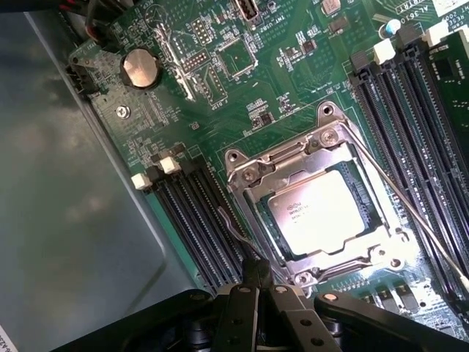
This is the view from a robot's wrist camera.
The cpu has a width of 43mm.
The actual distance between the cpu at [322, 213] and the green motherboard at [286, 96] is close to 65mm.
